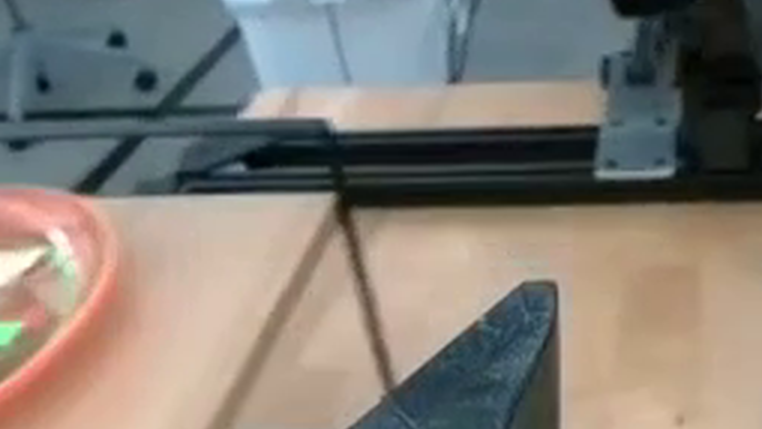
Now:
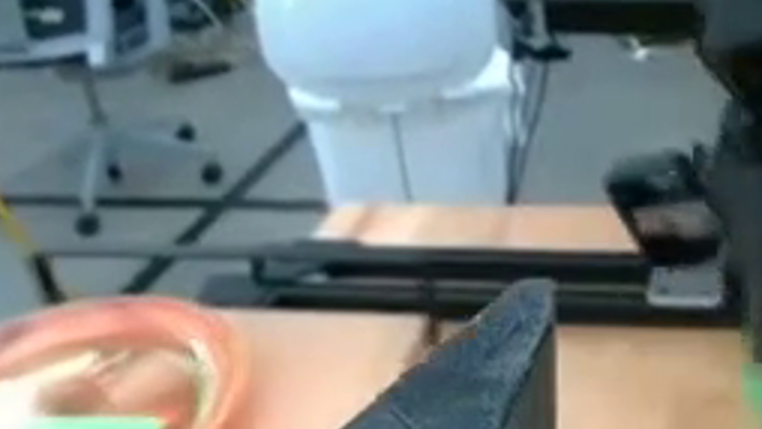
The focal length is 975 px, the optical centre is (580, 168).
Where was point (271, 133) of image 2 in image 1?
[208, 36]
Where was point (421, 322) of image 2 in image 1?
[333, 199]
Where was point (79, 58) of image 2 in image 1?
out of view
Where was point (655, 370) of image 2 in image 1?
[604, 249]
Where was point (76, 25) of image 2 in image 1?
out of view
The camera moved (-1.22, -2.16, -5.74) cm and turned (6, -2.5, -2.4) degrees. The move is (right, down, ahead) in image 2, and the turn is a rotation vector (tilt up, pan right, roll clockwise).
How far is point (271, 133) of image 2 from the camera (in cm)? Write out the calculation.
Same point in image 1: (208, 36)
Lens distortion: small
With the camera's turn undone = (208, 36) rotated by (-6, 2.5, 2.4) degrees = (263, 126)
Disparity in x = 263 - 271 = -8 px, too small to triangulate
Depth by eye ≈ 310.7 cm
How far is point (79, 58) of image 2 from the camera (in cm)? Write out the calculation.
Same point in image 1: out of view, so can't triangulate
Depth by eye ≈ 251.6 cm
